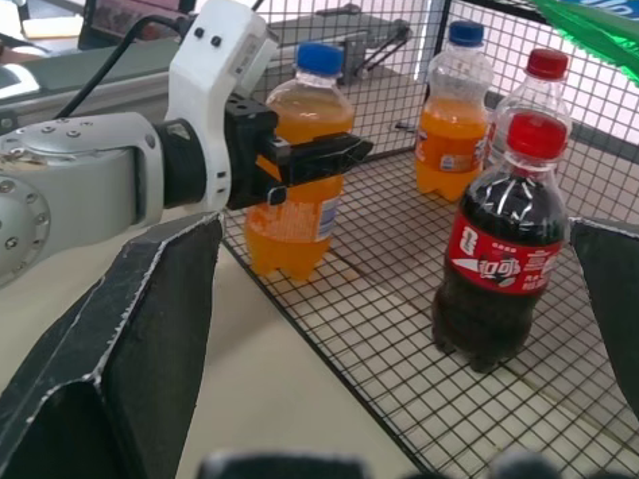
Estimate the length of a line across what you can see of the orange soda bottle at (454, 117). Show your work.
Physical span ≈ 15.1 cm
Edge pixels: (442, 196), (469, 21)
Span in pixels = √((469 − 442)² + (196 − 21)²) = 177 px
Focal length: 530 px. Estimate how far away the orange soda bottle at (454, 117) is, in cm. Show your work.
Depth = focal length × physical span / span in pixels = 530 × 15.1 / 177 = 45.2 cm
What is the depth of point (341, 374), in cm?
30.9
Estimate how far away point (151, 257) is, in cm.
7.3
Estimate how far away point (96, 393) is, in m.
0.057
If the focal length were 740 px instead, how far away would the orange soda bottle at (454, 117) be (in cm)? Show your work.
Depth = focal length × physical span / span in pixels = 740 × 15.1 / 177 = 63.1 cm
